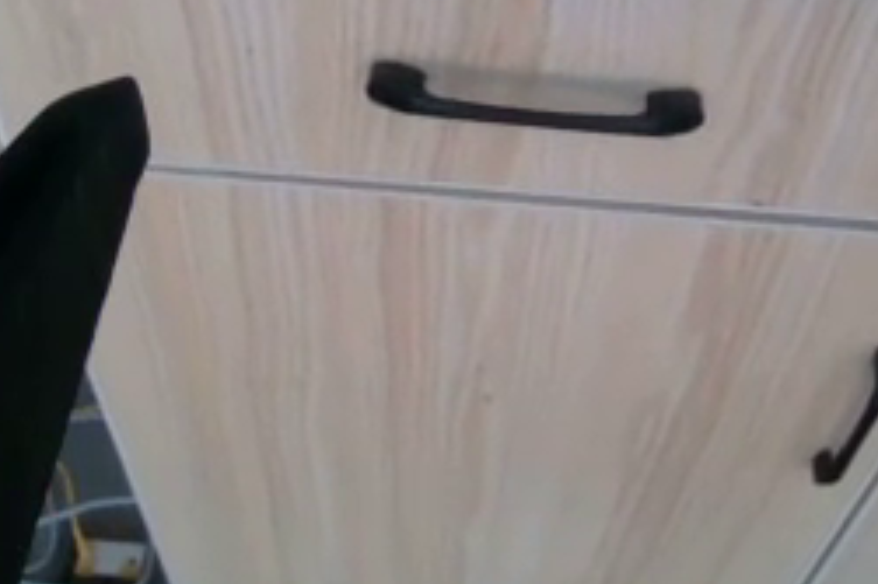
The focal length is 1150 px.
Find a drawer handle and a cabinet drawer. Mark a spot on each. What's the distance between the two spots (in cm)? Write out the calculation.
Drawer handle: pixel (404, 92), depth: about 44.3 cm
Cabinet drawer: pixel (480, 407), depth: about 63.3 cm
Offset in the image plane: about 16.2 cm
Depth offset = 63.3 - 44.3 = 19.0 cm
Straight-line distance = sqrt(offset in the image plane^2 + depth offset^2) = sqrt(16.2^2 + 19.0^2) = 25.0 cm
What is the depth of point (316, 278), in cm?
55.5
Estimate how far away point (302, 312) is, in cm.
57.6
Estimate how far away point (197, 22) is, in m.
0.44
